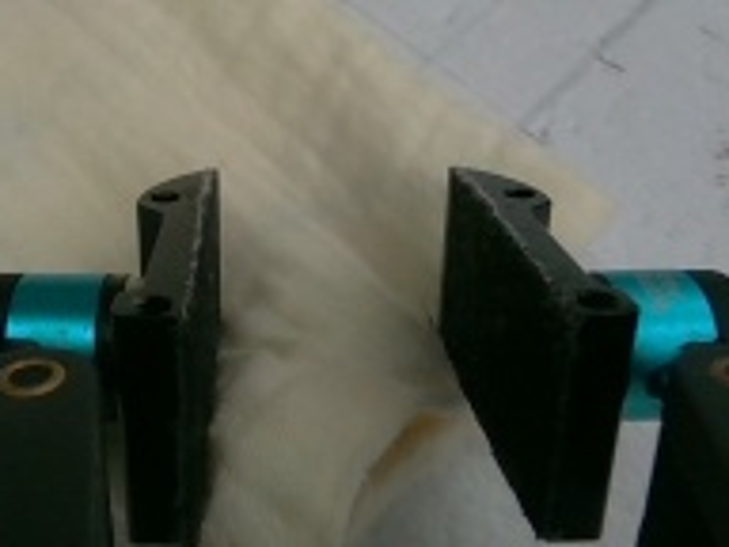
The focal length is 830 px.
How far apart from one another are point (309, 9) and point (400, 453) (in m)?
0.06

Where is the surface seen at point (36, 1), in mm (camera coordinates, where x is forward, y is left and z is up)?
(118, 50, 41)

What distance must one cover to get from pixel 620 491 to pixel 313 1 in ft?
0.26

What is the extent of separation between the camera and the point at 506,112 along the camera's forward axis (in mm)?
142

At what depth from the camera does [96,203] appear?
0.328 feet

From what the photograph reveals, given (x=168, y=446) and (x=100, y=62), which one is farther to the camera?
(x=100, y=62)

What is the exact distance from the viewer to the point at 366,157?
0.361 feet

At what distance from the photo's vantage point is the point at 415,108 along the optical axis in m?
0.12

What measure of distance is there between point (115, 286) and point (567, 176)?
0.08 metres

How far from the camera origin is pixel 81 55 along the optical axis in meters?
0.12

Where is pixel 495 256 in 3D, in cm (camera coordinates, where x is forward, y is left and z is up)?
(8.6, -1.3, 0.2)

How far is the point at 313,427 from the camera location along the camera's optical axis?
0.09m

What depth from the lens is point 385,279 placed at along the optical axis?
0.339ft

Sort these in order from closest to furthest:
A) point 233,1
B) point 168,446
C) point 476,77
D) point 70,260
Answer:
1. point 168,446
2. point 70,260
3. point 233,1
4. point 476,77

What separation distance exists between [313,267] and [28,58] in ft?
0.17

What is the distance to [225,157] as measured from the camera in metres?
0.11

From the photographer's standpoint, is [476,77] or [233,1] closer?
[233,1]
